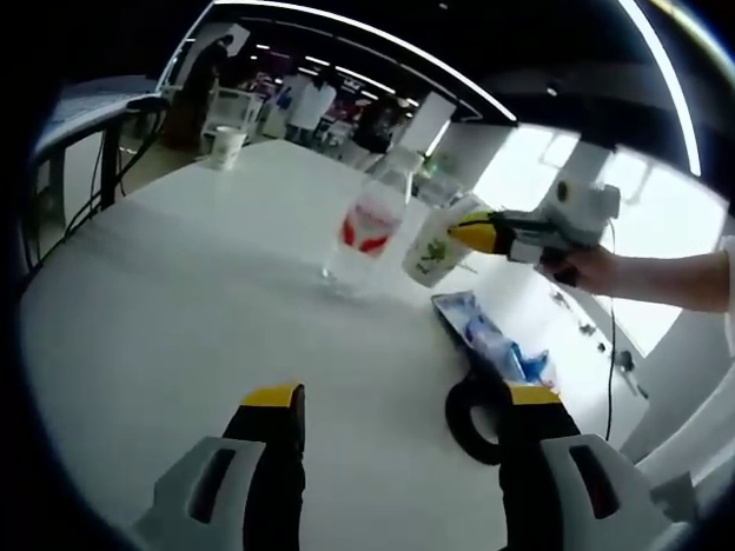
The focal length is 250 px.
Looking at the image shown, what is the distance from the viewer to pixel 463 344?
0.320 metres

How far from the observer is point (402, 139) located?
495.4 cm

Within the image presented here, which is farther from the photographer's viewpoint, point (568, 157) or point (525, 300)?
point (568, 157)

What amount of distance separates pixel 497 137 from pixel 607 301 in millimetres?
3704

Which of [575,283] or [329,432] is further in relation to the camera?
[575,283]

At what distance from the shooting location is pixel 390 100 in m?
1.946

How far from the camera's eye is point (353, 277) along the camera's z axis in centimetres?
27.7

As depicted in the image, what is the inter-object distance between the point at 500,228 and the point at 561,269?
0.348ft

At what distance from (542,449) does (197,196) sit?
45.8 centimetres

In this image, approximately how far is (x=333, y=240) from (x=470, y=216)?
0.722 feet

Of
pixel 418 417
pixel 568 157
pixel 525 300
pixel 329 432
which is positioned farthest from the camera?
pixel 568 157

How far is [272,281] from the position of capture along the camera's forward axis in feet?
0.842

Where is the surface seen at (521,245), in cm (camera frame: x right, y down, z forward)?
(15.2, -3.1, 21.4)

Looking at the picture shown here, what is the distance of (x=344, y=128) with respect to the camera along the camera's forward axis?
2979 millimetres

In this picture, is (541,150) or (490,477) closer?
(490,477)

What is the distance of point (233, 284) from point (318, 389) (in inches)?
5.21

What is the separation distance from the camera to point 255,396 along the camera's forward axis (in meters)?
0.089

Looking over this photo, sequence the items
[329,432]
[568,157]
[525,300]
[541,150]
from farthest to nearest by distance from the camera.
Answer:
[541,150] > [568,157] > [525,300] > [329,432]

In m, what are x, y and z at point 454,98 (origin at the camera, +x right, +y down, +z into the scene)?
(1.756, -3.874, 4.173)

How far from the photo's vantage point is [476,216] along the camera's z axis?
25.2 centimetres

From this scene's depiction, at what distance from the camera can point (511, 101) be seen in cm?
308.2

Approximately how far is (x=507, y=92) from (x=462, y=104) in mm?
1542

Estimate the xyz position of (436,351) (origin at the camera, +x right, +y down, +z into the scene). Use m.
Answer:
(0.083, 0.092, 0.285)
